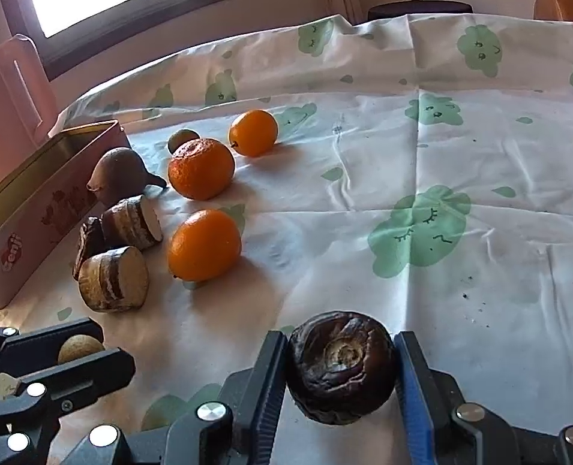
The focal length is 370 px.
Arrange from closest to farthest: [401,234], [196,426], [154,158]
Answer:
[196,426] < [401,234] < [154,158]

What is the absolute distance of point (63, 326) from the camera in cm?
14.6

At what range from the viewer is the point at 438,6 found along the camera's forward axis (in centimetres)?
162.7

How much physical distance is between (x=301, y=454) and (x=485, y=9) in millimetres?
2504

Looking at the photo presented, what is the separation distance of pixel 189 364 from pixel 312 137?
19.5cm

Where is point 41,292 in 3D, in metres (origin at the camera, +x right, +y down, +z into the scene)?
(-0.183, 0.041, 0.226)

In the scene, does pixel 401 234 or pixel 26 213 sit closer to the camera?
pixel 401 234

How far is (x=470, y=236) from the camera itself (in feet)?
0.530

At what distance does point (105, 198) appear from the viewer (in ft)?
0.842

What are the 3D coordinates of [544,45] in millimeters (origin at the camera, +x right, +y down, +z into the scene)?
(249, -195, 266)

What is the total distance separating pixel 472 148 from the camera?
21.7cm

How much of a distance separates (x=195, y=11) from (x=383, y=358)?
171.7 centimetres

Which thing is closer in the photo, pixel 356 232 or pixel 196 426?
pixel 196 426

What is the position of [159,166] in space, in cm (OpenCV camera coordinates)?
(-11.5, -5.9, 31.7)

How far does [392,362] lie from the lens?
100 mm

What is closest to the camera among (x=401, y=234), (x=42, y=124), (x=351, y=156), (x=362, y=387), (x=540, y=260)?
(x=362, y=387)

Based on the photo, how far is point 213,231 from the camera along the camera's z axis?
178 mm

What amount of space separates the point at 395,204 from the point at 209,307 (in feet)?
0.366

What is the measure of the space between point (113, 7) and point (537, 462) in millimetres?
1648

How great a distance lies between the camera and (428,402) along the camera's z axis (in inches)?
2.98

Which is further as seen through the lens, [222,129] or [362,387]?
[222,129]

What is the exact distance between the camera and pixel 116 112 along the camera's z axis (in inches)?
17.89
